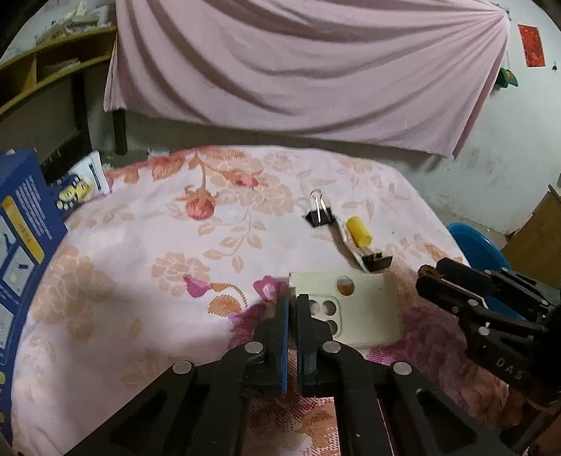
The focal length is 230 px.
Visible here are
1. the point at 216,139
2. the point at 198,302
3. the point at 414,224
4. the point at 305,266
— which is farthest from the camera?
the point at 216,139

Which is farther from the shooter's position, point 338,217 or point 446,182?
point 446,182

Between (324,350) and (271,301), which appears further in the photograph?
(271,301)

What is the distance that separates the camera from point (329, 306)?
0.419 feet

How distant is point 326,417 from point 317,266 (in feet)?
0.34

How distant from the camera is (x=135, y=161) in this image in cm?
96.9

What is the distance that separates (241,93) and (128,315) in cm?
92.8

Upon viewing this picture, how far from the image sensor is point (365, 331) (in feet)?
0.39

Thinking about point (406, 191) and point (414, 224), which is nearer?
point (414, 224)

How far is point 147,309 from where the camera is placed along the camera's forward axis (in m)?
0.10

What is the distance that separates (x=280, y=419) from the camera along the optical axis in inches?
3.11

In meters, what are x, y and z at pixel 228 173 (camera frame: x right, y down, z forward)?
(-0.052, -0.054, 0.222)

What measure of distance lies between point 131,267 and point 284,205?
0.469 feet

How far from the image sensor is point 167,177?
0.20m

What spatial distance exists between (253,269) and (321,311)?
5.1 cm

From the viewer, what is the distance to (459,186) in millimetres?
1230

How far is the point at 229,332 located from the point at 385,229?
0.615 ft

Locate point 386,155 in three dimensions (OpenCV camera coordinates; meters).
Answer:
(0.578, -0.407, 1.126)

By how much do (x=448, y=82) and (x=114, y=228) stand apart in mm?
1288

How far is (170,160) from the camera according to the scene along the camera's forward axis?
0.22 m

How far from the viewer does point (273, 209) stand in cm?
20.5

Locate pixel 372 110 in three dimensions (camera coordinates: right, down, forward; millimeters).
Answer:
(398, -527, 863)

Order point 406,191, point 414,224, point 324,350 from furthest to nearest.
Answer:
point 406,191
point 414,224
point 324,350
